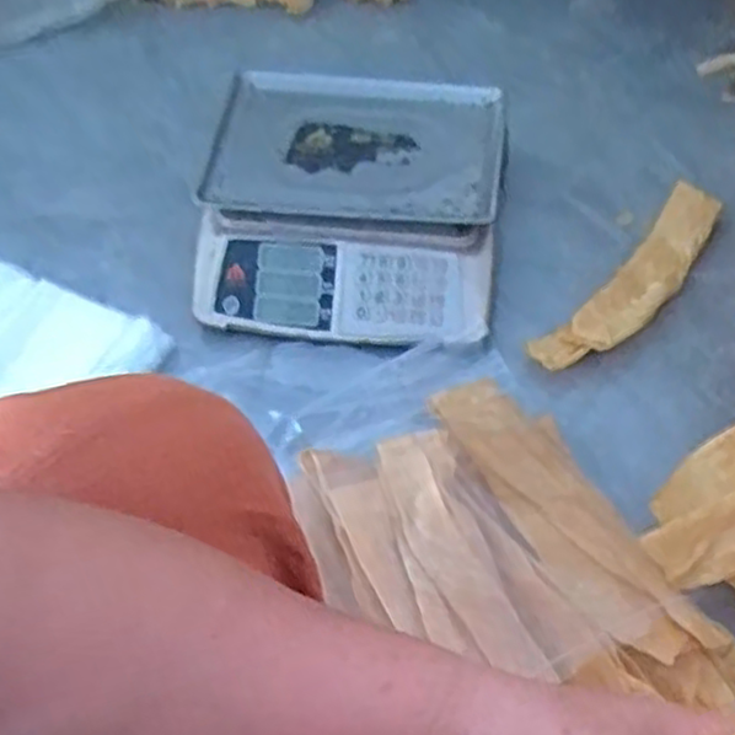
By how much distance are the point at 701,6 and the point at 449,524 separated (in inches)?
42.00

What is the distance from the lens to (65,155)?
1267mm

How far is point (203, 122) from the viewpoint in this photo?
1301mm

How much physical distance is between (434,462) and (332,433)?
0.448 feet

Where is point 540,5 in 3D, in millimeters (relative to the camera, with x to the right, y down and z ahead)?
(289, -559, 1442)

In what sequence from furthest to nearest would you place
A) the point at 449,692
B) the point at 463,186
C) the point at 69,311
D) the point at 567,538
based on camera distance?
the point at 69,311, the point at 463,186, the point at 567,538, the point at 449,692

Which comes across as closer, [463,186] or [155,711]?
[155,711]

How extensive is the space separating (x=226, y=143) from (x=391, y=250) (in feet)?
0.92

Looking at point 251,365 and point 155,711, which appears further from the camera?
point 251,365

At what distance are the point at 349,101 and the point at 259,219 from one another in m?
0.20

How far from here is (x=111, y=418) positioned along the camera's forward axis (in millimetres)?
395

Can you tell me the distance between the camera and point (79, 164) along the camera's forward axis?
1.27 m

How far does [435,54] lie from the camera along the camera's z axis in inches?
56.10

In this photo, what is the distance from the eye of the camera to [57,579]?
0.30m

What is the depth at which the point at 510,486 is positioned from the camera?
78.8 centimetres

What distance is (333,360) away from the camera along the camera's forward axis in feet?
3.23

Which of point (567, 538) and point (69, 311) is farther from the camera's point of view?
point (69, 311)

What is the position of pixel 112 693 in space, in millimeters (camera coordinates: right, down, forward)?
(-86, 113, 292)

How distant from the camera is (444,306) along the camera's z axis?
99.4cm

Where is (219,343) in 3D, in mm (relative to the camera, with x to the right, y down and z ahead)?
(-162, -17, 1047)

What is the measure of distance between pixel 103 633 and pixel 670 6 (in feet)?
4.59

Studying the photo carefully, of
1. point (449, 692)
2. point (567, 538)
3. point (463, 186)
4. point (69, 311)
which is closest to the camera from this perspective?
point (449, 692)

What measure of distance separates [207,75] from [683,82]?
68.0 cm
